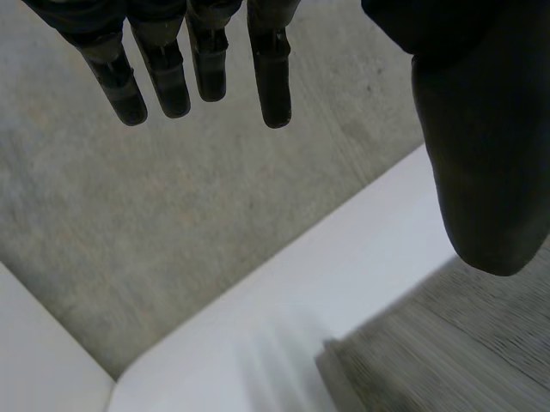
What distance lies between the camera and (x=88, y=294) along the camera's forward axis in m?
0.54

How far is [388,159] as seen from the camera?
2.156 feet

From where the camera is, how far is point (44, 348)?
0.46m

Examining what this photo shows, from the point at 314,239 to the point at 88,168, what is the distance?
38.0 centimetres

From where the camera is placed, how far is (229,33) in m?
0.55

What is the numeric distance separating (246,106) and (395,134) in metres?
0.30

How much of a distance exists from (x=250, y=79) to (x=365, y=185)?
0.29 metres

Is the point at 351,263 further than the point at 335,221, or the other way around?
the point at 335,221

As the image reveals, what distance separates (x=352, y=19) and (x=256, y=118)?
256 mm

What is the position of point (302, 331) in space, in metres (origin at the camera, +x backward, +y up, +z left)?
(-0.393, -0.144, -0.031)

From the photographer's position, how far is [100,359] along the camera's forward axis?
55.8cm

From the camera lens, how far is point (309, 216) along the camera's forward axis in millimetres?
627

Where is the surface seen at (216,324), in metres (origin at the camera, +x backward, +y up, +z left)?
(-0.520, -0.178, 0.092)

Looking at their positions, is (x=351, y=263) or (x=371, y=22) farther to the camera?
(x=371, y=22)

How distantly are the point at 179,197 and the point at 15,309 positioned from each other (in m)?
0.27

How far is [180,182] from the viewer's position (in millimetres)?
560

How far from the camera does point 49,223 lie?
51.7cm

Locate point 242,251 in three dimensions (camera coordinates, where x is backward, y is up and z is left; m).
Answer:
(-0.601, -0.077, 0.059)

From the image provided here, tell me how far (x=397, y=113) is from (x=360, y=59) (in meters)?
0.12

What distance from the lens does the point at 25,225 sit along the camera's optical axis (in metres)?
0.51
